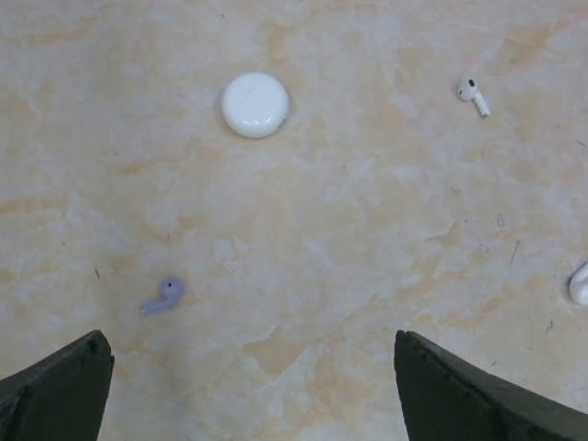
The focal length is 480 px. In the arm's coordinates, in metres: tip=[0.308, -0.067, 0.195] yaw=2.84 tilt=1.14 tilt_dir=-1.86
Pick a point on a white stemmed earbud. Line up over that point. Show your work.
White stemmed earbud: pixel (467, 90)
Where the gripper would land: (261, 384)
Error right in the picture ≈ 0.155 m
Error up in the picture ≈ 0.213 m
Picture right, in the arm's axes = (cos(yaw), sin(yaw)) = (cos(2.84), sin(2.84)) = (-0.955, 0.297)
Picture up, in the arm's axes = (-sin(yaw), cos(yaw)) = (-0.297, -0.955)
Move = error right × picture right + error up × picture up = 0.155 × (-0.955, 0.297) + 0.213 × (-0.297, -0.955) = (-0.211, -0.157) m
Target = tip + move = (0.308, -0.067) + (-0.211, -0.157) = (0.097, -0.224) m
Distance to move = √((-0.211)² + (-0.157)²) = 0.263 m
Lined up to begin with (within 0.02 m)? 0.263 ≥ 0.02, so no
